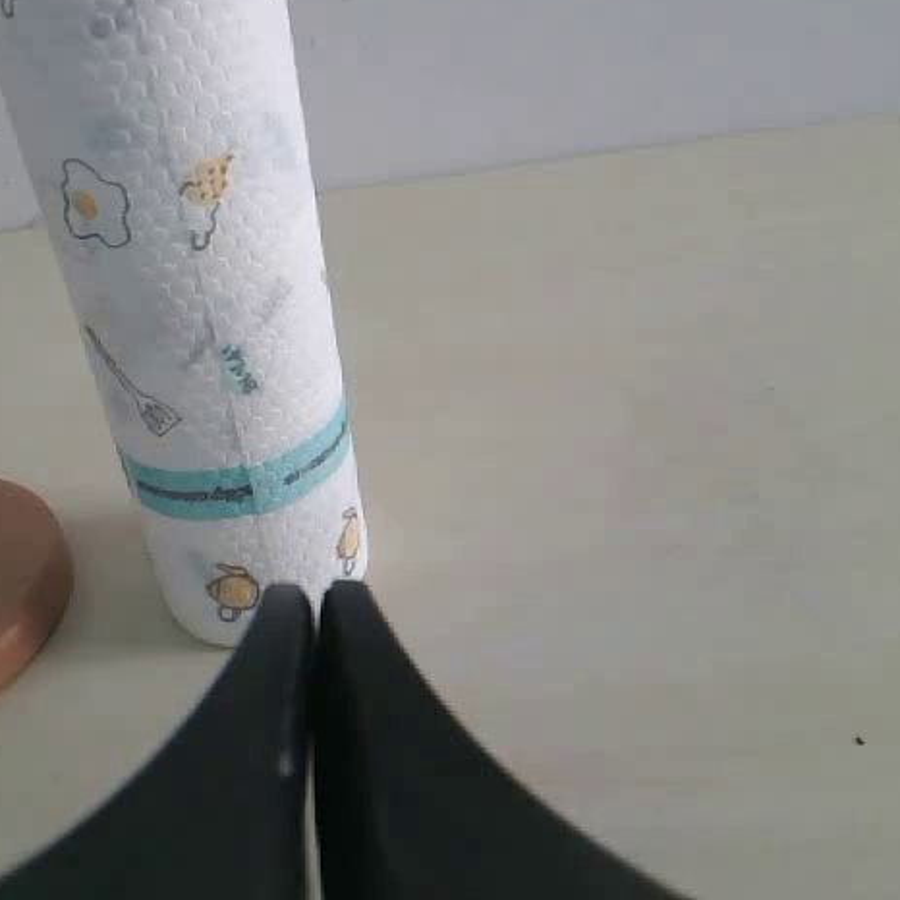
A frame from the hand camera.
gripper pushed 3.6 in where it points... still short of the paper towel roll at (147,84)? yes
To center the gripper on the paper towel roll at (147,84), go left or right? left
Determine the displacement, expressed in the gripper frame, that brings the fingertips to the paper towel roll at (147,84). left: 1.6 in, up: 2.4 in and forward: 5.7 in
